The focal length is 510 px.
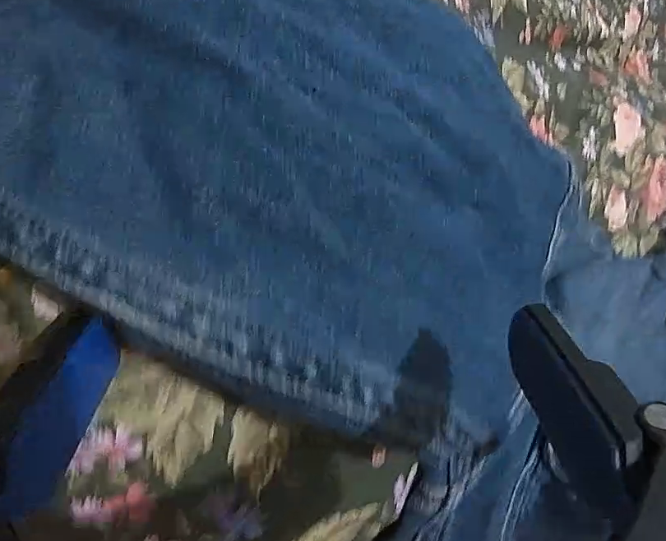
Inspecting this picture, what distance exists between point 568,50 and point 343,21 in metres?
0.302

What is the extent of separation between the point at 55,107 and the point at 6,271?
46 millimetres

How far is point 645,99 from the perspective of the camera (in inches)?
17.89

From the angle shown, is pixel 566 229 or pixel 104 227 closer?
pixel 104 227

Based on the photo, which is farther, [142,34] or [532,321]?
[142,34]

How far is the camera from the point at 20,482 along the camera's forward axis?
2.76 inches

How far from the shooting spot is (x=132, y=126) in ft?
0.404

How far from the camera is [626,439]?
2.91 inches

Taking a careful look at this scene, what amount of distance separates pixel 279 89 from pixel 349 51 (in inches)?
1.38

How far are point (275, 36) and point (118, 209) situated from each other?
76mm

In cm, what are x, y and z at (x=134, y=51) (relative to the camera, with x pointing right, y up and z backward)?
(-5.8, 6.2, -12.8)

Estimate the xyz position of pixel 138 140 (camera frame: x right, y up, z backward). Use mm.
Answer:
(-51, 33, -123)

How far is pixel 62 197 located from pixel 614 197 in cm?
40.3

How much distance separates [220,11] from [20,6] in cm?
6.8

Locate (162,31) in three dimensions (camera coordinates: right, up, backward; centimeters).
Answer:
(-5.1, 7.0, -13.3)

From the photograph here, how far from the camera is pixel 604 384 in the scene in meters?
0.089

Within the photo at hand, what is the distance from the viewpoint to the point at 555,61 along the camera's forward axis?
35.6 cm

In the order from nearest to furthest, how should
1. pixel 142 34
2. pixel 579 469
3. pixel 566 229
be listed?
pixel 579 469
pixel 142 34
pixel 566 229

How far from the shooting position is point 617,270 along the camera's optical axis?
1.061 feet

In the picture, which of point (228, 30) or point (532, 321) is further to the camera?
point (228, 30)

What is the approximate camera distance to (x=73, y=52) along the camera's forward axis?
12.2 centimetres

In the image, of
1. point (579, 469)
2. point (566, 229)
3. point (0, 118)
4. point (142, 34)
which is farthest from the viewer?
point (566, 229)

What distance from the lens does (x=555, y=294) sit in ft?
0.867
